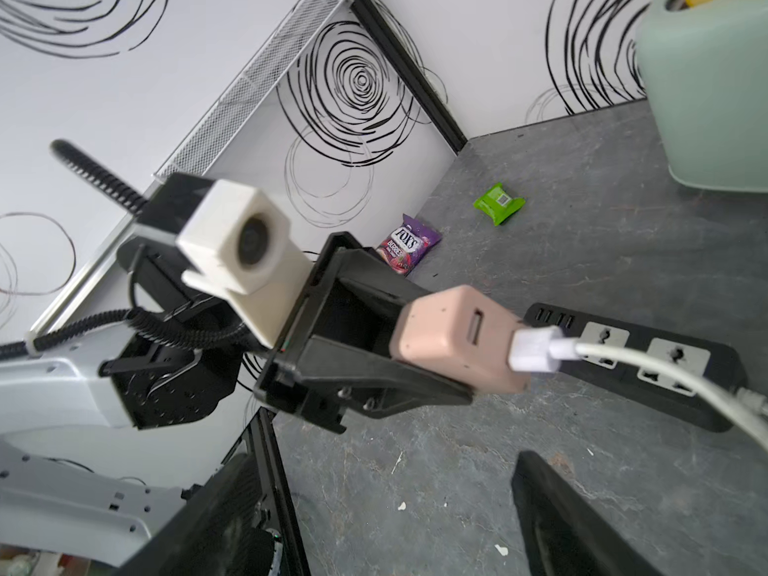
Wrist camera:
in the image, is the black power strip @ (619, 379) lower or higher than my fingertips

higher

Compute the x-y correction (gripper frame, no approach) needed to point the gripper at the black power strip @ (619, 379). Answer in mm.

178 millimetres to the right, then 92 millimetres down

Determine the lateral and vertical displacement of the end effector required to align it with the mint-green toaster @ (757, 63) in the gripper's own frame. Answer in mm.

235 millimetres to the right, then 107 millimetres up

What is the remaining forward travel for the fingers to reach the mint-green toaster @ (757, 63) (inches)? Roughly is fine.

7 inches

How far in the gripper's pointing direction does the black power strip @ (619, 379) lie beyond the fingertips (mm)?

136 millimetres

